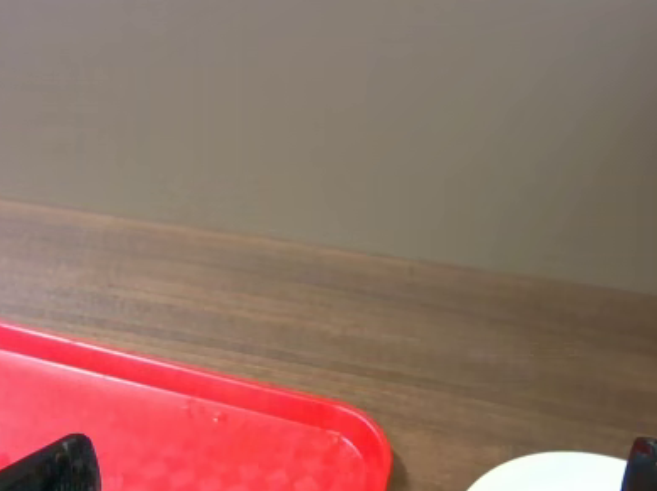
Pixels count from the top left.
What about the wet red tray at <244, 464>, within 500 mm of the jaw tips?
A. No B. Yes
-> B. Yes
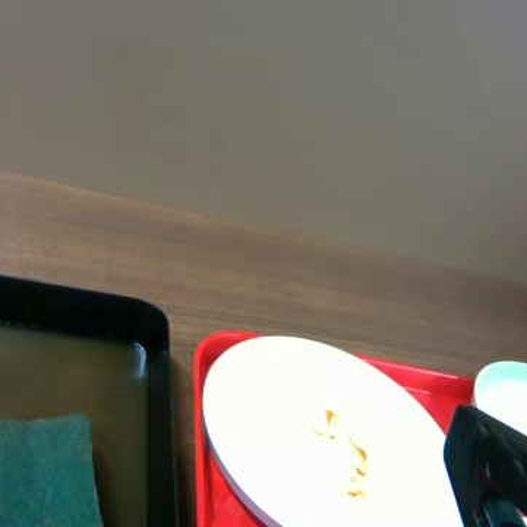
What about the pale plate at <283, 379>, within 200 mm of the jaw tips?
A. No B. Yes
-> A. No
